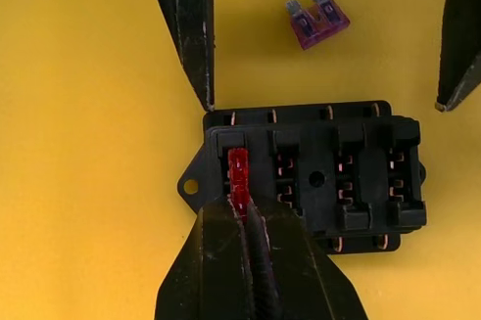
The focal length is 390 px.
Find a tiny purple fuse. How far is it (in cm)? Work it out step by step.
Location: (317, 22)
Edge pixels: (292, 27), (336, 4)
Span in the image = sqrt((336 - 292)^2 + (27 - 4)^2) = 50 px
Physical span ≈ 1.8 cm
Distance = focal length * physical span / span in the image = 390 * 1.8 / 50 = 14.0 cm
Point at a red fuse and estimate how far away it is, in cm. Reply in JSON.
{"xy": [237, 155], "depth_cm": 10.9}
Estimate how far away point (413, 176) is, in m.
0.118
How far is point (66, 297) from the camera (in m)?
0.135
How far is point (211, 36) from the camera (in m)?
0.098
